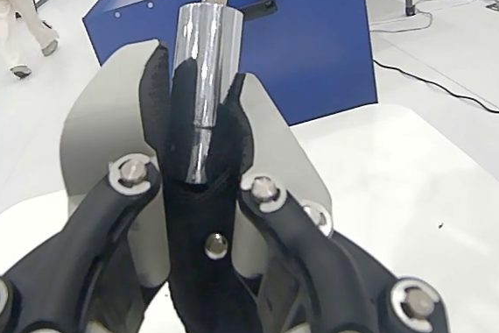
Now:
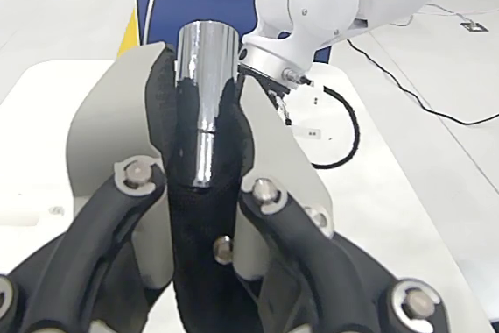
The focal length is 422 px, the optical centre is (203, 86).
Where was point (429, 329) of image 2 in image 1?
on the gripper
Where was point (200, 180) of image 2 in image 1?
moved
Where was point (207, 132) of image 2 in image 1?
moved
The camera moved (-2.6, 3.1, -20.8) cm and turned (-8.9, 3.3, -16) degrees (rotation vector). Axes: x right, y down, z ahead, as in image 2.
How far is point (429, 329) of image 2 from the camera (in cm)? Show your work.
Same point in image 1: it moves with the camera, so can't triangulate
Depth ≈ 7.0 cm
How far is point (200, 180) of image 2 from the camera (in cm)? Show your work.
Same point in image 1: it moved, so can't triangulate
Depth ≈ 11.0 cm
